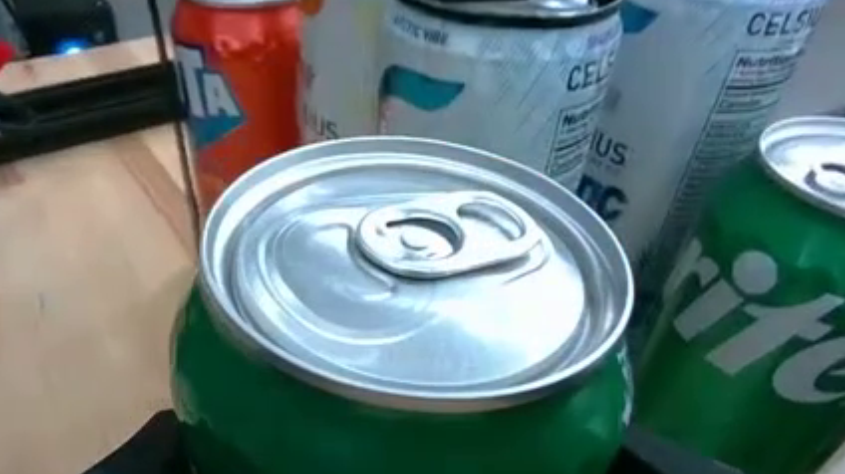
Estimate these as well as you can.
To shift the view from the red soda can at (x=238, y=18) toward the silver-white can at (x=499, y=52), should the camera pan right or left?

Right.

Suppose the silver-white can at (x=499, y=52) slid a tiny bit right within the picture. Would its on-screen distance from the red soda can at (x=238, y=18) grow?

Yes.

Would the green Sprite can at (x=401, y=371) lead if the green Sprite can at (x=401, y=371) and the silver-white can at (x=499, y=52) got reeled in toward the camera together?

Yes.

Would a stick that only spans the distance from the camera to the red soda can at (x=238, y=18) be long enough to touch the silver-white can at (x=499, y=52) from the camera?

Yes.

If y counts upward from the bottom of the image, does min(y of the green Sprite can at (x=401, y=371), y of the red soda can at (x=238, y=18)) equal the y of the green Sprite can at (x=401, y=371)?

Yes.

